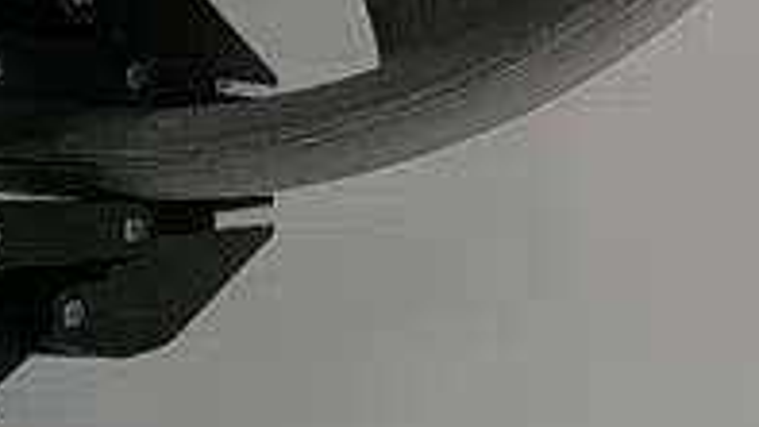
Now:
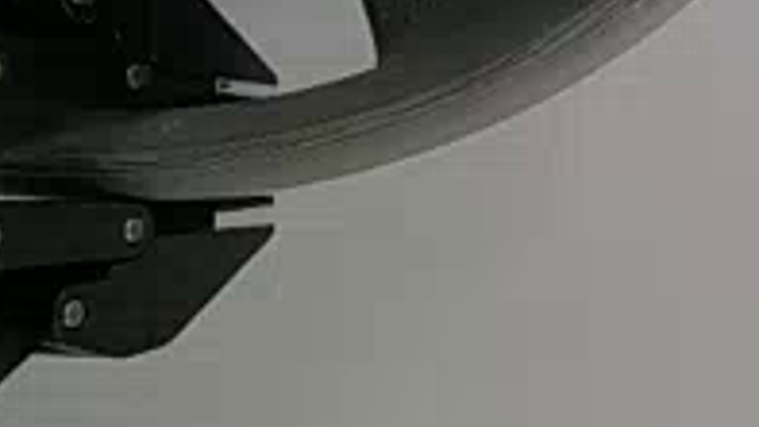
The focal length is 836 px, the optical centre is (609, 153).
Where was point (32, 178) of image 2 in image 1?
on the gripper
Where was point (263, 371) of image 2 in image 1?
[286, 322]
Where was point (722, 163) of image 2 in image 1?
[672, 138]
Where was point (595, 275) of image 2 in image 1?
[565, 235]
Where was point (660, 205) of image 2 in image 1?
[620, 175]
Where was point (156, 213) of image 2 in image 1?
on the gripper
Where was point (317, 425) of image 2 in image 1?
[332, 367]
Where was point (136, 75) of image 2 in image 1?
on the gripper
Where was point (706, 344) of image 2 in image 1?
[662, 292]
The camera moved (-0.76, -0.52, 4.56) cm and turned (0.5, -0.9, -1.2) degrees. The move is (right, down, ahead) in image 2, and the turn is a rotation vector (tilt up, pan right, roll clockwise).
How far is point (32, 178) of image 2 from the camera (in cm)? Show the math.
Match in image 1: it moves with the camera, so can't triangulate
Estimated depth ≈ 11.7 cm
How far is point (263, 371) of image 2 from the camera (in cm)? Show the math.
Match in image 1: (286, 322)
Lens distortion: small
Corrected for the turn = (286, 322) rotated by (-0.5, 0.9, 1.2) degrees = (297, 322)
Parallax in y = 322 - 371 = -49 px
Pixels from centre = 322 - 153 = 169 px
Depth = (focal length · move down - pixels from centre · move ahead) / parallax = (836 · (-0.52) - 169 · 4.56) / (-49) = (-434.72 - 770.64) / (-49) = -1205.36 / (-49) = 24.6 cm
